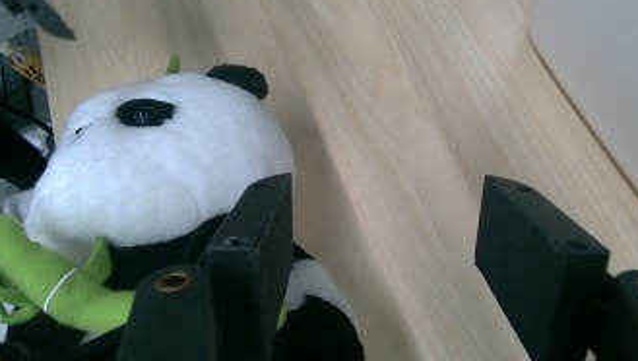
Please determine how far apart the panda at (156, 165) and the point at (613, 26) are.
215 millimetres
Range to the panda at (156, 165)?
179 millimetres
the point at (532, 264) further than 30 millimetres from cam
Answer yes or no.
yes
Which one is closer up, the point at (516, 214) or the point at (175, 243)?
the point at (516, 214)
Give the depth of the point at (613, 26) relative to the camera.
186 millimetres
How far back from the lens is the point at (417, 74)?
287 millimetres
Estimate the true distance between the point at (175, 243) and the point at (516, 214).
140 millimetres
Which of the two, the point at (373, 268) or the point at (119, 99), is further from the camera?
the point at (373, 268)
